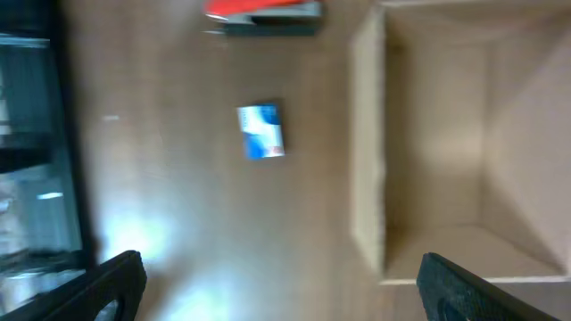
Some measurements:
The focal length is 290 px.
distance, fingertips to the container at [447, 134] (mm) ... 266
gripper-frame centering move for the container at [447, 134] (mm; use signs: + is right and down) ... [166, 27]
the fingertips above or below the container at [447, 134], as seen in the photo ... below
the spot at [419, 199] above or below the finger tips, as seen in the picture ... above
